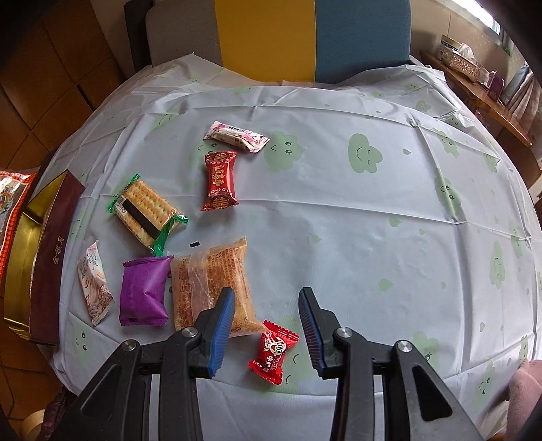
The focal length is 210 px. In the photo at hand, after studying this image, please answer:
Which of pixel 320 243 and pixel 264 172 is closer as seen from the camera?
pixel 320 243

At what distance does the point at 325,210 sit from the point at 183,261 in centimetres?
13.5

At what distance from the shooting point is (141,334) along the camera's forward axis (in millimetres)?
152

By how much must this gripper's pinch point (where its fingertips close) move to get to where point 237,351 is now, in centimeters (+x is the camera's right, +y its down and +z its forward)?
(-2.3, 5.3, 1.5)

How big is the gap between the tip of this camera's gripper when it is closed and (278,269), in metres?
0.04

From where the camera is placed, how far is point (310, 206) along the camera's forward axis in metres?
0.19

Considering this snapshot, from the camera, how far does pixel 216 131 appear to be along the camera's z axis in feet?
0.77

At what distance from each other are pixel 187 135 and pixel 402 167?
0.29 metres

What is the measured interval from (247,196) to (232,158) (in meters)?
0.05

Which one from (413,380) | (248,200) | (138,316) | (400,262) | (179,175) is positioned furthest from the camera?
(179,175)

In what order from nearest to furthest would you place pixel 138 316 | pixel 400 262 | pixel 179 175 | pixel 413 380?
pixel 413 380 → pixel 138 316 → pixel 400 262 → pixel 179 175

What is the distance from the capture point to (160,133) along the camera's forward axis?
26.5 cm

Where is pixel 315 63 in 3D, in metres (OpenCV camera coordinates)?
(0.187, -0.654, 0.568)

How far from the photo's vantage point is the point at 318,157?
217 mm

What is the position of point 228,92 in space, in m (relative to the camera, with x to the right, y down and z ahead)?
(-0.066, -0.252, 0.296)

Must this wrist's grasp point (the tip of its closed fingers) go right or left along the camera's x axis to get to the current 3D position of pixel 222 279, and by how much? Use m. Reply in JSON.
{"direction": "left", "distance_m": 0.034}

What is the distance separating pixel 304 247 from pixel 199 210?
4.26 inches

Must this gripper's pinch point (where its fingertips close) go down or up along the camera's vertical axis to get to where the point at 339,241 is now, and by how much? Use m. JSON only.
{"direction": "up", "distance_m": 0.032}

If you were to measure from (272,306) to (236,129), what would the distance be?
0.676 feet

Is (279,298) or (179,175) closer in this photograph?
(279,298)

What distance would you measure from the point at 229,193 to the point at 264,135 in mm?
104

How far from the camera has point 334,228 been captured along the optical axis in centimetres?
18.2

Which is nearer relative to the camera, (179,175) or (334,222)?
(334,222)

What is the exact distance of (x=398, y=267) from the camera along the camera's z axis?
0.16m

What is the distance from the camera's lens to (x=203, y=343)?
7.1 cm

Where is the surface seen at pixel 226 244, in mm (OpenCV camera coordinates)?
(-35, 6, 182)

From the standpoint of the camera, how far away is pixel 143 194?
0.648 feet
